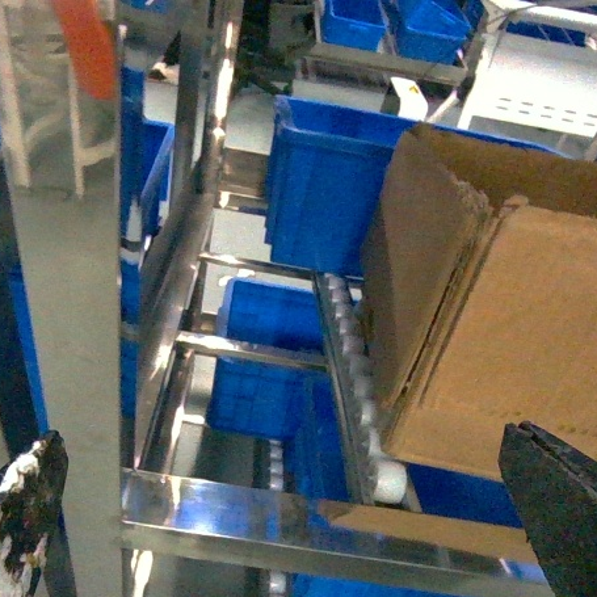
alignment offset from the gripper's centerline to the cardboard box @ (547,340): 7.2in right, 4.2in down.
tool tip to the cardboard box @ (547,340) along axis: 8.1in.
